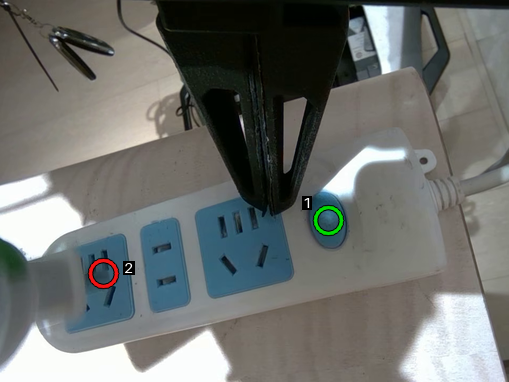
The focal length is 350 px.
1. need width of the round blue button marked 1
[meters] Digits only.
0.013
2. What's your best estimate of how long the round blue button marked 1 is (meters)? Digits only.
0.020
